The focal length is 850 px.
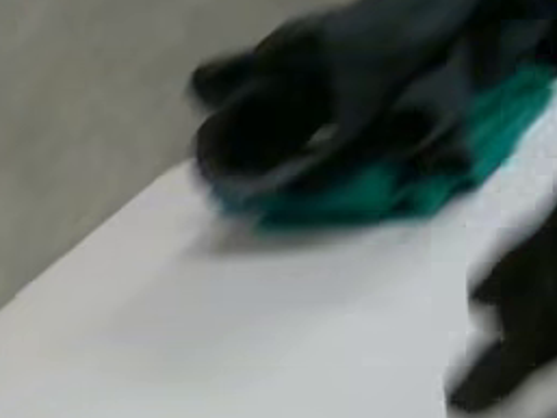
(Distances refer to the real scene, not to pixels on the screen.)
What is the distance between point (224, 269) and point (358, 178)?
0.411 feet

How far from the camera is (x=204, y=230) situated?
2.315ft

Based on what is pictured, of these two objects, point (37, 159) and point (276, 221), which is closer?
point (276, 221)

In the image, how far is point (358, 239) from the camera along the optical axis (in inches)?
22.39

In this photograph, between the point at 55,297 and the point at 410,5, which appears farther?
the point at 55,297

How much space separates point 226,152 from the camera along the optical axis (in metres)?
0.592

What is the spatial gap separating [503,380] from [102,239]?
60.7 cm

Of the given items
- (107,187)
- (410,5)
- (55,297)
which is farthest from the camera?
(107,187)

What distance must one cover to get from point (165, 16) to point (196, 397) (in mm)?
608

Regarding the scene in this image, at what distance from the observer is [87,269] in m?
0.741

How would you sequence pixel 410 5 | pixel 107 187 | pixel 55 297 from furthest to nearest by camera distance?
1. pixel 107 187
2. pixel 55 297
3. pixel 410 5

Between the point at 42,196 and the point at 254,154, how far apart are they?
300 millimetres

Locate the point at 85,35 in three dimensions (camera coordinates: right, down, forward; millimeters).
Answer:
(-201, -180, 870)

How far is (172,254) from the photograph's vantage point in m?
0.689

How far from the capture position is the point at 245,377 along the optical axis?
46.5 centimetres

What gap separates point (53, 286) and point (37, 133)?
6.35 inches

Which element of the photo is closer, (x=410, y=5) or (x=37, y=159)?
(x=410, y=5)

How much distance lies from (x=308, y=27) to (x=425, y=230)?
0.147 metres

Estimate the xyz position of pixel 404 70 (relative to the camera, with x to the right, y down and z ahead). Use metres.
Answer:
(0.076, -0.085, 0.524)

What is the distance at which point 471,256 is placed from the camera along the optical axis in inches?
19.36

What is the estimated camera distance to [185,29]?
99.8 centimetres

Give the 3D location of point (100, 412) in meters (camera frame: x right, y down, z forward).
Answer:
(-0.105, 0.120, 0.497)

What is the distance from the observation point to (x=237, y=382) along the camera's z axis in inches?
18.39
